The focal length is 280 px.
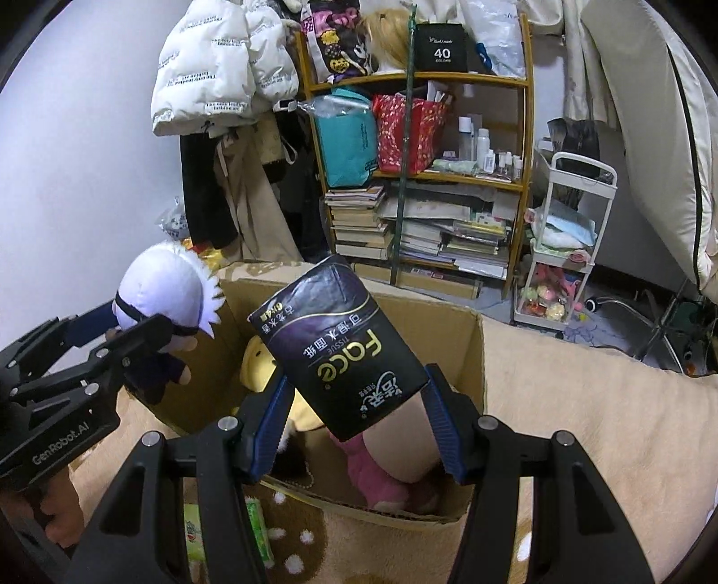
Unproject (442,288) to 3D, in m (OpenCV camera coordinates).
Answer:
(0.314, -0.036, 0.991)

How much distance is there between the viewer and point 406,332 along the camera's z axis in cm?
21.7

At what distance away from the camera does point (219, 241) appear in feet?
3.06

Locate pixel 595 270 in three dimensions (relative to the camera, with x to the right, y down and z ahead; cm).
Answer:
(104.6, -12.2, 87.9)

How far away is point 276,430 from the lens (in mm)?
83

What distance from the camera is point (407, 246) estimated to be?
3.134 feet

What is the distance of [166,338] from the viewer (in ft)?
0.41

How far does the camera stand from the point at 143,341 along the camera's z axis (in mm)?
110

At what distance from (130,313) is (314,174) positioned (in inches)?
38.92

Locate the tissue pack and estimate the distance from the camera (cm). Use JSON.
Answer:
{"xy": [337, 346], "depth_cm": 10.1}

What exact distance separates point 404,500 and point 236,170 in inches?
39.31

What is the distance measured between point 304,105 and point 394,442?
0.87 metres

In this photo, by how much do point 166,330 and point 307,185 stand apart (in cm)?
101.0

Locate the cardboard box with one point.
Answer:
[471,355]

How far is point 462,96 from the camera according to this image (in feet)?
2.49

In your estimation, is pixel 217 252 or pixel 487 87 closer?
pixel 487 87

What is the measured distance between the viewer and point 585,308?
804 mm

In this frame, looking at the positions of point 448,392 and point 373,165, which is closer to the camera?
point 448,392

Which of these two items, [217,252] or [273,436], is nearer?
[273,436]
